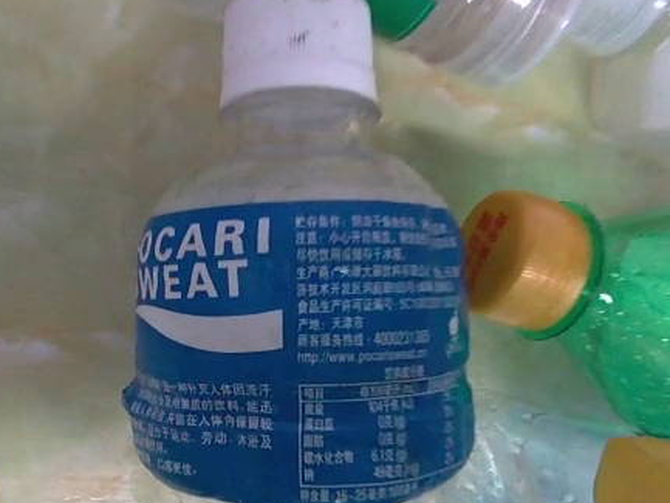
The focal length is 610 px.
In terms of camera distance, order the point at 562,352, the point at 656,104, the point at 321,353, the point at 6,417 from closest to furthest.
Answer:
the point at 321,353, the point at 6,417, the point at 656,104, the point at 562,352

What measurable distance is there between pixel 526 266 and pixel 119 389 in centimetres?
9.5

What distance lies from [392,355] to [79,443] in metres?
0.084

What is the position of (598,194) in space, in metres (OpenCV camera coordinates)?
(0.078, -0.017, 0.187)

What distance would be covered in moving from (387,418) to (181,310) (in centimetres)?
3.5

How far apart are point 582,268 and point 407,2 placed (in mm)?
66

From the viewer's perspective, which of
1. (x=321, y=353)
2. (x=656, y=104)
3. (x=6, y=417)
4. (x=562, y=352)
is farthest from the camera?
(x=562, y=352)

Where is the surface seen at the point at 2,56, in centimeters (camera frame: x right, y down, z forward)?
(-7.5, -4.4, 13.1)

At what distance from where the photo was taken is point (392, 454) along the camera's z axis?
0.092 m

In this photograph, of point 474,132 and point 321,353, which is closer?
point 321,353

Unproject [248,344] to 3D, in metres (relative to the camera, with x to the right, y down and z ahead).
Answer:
(-0.013, 0.014, 0.090)

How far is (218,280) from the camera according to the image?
0.091m

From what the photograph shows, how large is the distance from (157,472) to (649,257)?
0.112m

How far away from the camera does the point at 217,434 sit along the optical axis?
9.1 centimetres

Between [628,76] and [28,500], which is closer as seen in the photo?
[28,500]

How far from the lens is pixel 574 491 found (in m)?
0.182

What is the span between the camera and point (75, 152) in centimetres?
13.6

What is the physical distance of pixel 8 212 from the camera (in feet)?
0.429

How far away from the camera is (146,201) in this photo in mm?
141

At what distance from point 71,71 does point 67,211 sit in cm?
3.3

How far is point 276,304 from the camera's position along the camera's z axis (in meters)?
0.089

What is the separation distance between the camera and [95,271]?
13.7 cm

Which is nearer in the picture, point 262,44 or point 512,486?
point 262,44
